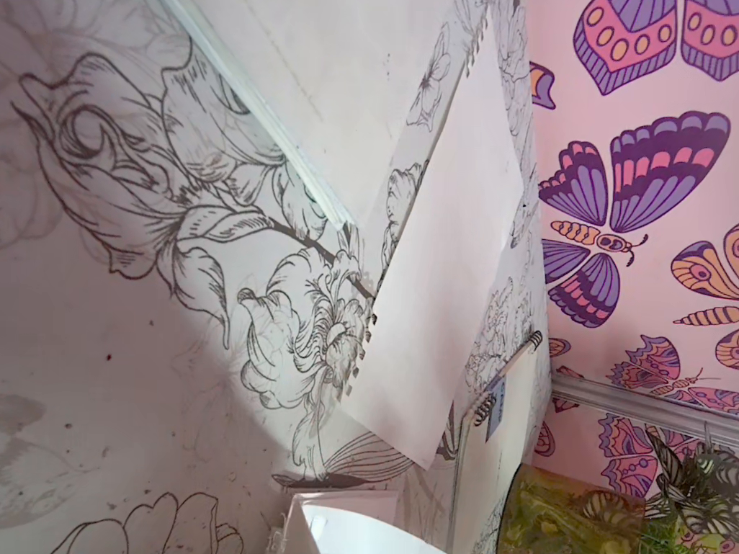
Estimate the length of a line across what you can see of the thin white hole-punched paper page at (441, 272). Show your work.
Real size ≈ 25.1 cm
Opposite edges: (383, 439), (503, 97)
Size in the image = √((503 - 383)² + (439 - 97)²) = 362 px
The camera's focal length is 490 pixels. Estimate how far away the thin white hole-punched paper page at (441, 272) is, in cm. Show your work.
Distance from the camera = focal length · real size / size in the image = 490 · 25.1 / 362 = 34.0 cm
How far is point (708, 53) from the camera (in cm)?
37.7
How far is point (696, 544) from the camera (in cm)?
53.7
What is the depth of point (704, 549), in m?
0.536
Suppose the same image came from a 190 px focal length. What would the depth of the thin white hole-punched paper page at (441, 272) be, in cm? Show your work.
Distance from the camera = focal length · real size / size in the image = 190 · 25.1 / 362 = 13.2 cm
